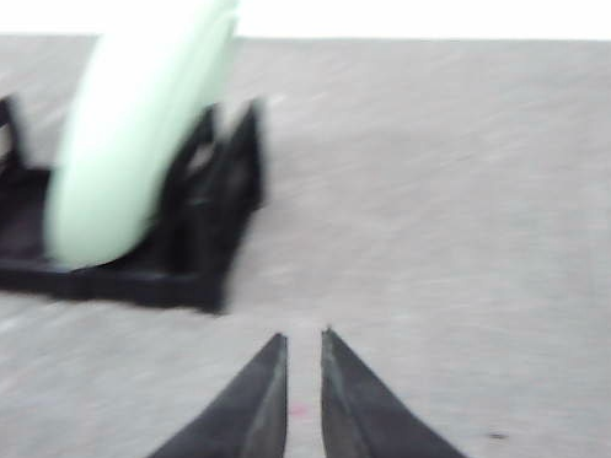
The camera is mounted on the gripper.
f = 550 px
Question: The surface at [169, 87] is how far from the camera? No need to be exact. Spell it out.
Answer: Twenty-three centimetres.

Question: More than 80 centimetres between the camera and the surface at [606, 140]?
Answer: No.

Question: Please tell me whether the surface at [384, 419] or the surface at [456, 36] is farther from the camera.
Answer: The surface at [456, 36].

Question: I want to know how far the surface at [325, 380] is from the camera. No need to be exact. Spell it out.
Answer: Eleven centimetres.

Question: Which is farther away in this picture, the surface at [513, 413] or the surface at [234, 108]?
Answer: The surface at [234, 108].

